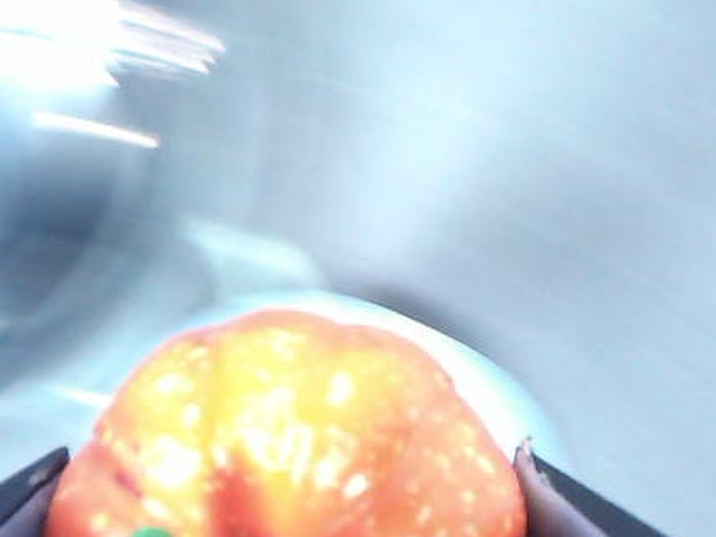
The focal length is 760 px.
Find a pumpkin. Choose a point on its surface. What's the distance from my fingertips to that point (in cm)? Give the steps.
Where the fingertips would meet: at (292, 468), depth: about 13.4 cm
Pumpkin: at (288, 529), depth: about 9.8 cm
Ahead = object depth - fingertip depth = 9.8 - 13.4 = -3.6 cm
Right of the fingertips: about 0.0 cm
Down from the fingertips: about 0.1 cm
Distance = sqrt(ahead^2 + right^2 + down^2) = sqrt((-3.6)^2 + 0.0^2 + 0.1^2) = 3.6 cm
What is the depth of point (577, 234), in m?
0.38
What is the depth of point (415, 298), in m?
0.37
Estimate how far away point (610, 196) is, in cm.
38.5
